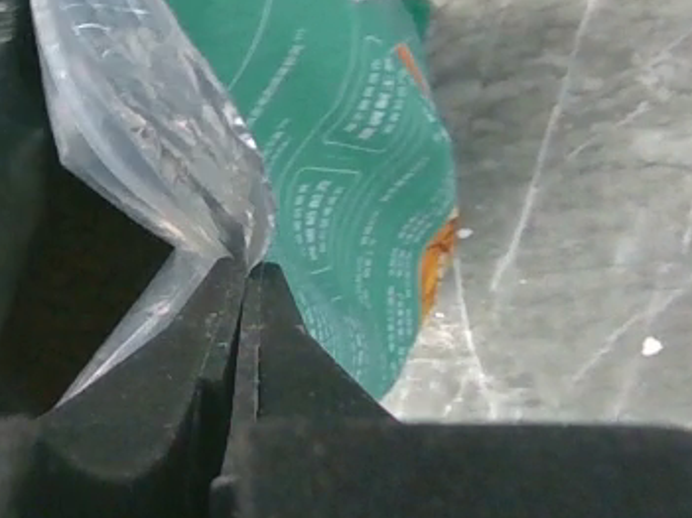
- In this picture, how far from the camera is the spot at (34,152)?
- I'd estimate 0.143 meters.
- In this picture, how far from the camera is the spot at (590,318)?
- I'd estimate 0.448 meters.
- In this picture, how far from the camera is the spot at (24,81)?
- I'd estimate 0.141 meters.
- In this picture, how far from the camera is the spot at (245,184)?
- I'd estimate 0.145 meters.
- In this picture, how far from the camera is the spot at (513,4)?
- I'd estimate 0.427 meters.
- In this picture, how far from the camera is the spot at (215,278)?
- I'd estimate 0.132 meters.
